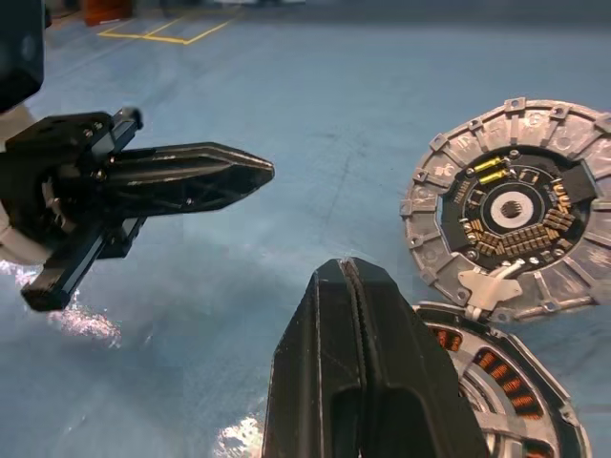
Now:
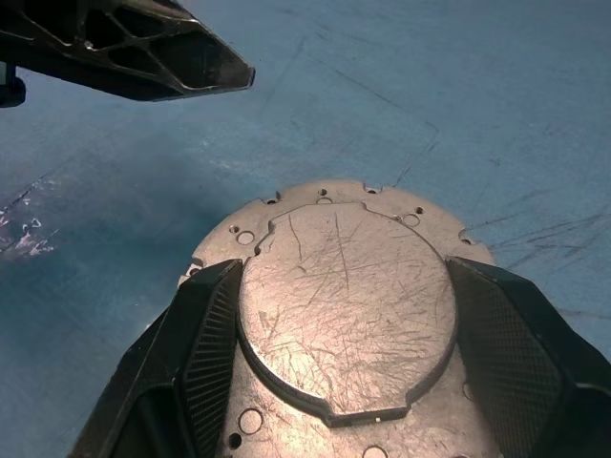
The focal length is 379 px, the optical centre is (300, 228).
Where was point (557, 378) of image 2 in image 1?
on the gripper
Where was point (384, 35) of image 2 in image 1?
[416, 143]
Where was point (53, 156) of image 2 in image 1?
[169, 299]
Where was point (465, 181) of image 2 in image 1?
hidden
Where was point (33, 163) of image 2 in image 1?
[155, 307]
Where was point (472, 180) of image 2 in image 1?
hidden
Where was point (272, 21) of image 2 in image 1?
[318, 147]
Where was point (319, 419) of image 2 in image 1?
out of view
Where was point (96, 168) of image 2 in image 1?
[203, 305]
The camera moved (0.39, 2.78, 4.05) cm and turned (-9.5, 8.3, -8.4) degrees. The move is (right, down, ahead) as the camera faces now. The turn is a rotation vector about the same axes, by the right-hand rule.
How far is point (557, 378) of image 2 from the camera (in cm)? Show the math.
Match in image 1: it moves with the camera, so can't triangulate
Estimated depth: about 6.0 cm
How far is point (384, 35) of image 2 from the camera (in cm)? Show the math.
Match in image 1: (416, 143)
Lens distortion: small
Without the rotation = (416, 143) rotated by (9.5, -8.3, 8.4) degrees = (378, 93)
Disparity in y = 93 - 35 = 58 px
Pixels from centre = 93 - 228 = -135 px
Depth = (focal length * move down - pixels from centre * move ahead) / disparity = (379 * 2.78 - (-135) * 4.05) / 58 = (1053.62 - (-546.75)) / 58 = 1600.37 / 58 = 27.6 cm
